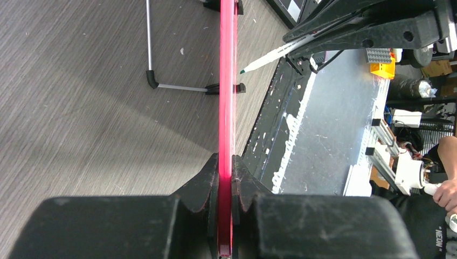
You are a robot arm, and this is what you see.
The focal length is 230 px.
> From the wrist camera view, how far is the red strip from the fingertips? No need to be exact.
0.08 meters
